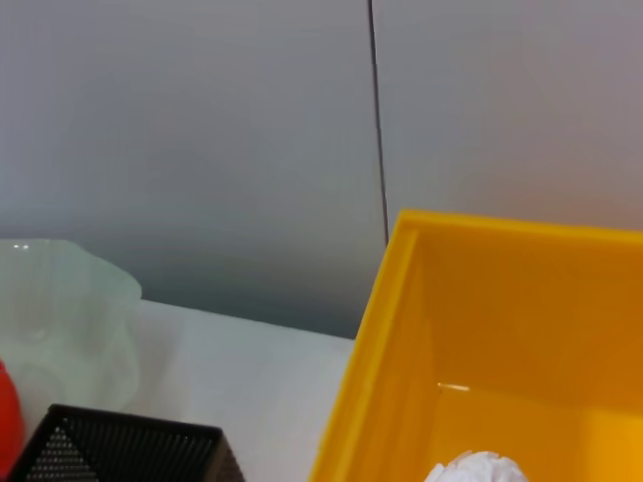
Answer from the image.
Looking from the camera, how much further away is point (x=423, y=441) than point (x=378, y=426) in inches? Format: JSON
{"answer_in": 3.3}
Could you tell me how far apart point (x=203, y=370) and point (x=342, y=299) really are in inches? Format: JSON
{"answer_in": 3.9}
How far off is point (x=445, y=35) from whoever took this picture in inches? Format: JSON
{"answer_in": 10.5}
does point (x=342, y=299) sit closer to the lens than point (x=522, y=432) does
Format: JSON
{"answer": false}
Measure the straight-line distance from point (x=522, y=432) to point (x=445, y=35). Use inches. Format: JSON
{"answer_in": 7.8}
Please estimate how far point (x=378, y=426) lies from point (x=494, y=384). Use inches. Format: JSON
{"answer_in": 4.8}
Compute the depth of point (x=203, y=370) in camera coordinates. Use inches. Format: JSON
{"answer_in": 14.6}
